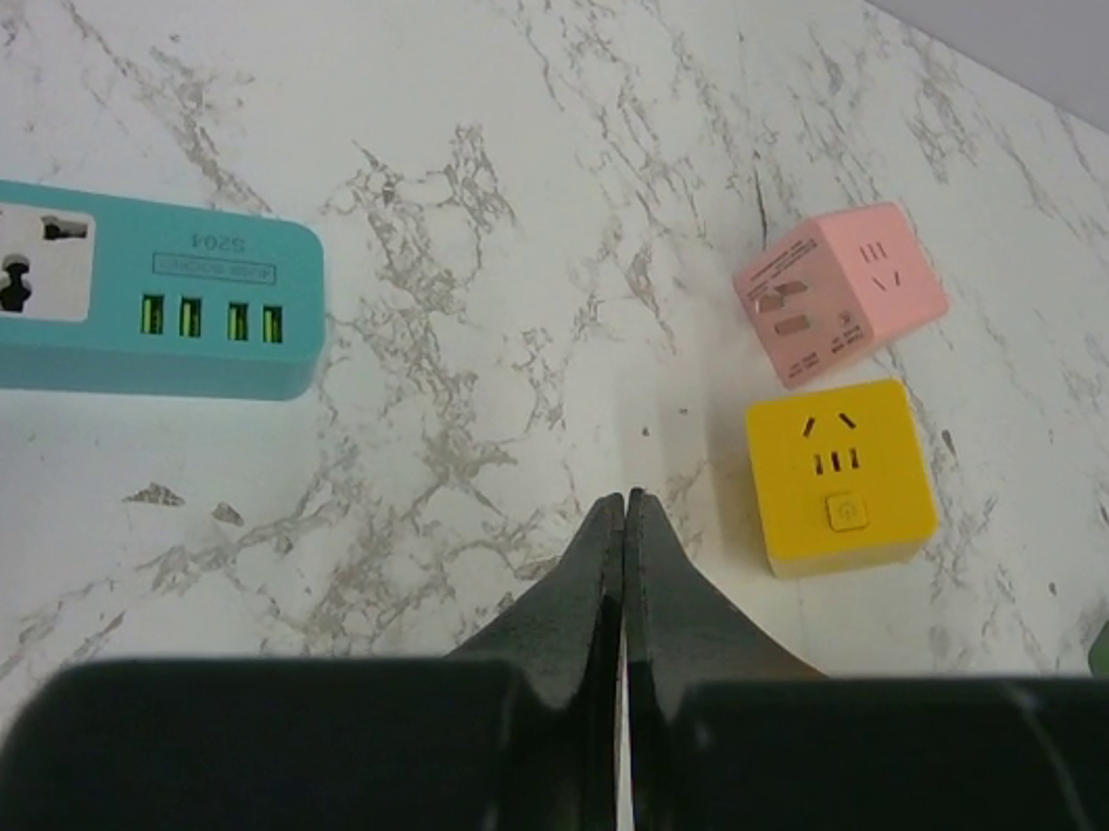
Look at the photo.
Along the camera's left-right direction, which way would the teal power strip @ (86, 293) have to move to get farther from the plug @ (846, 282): left or right? -> left
After a 90-degree clockwise rotation of the image, is the plug positioned above or below the teal power strip? -> below
Assuming the teal power strip and the plug were identical in real size, which would cover more pixels, the plug or the teal power strip? -> the teal power strip
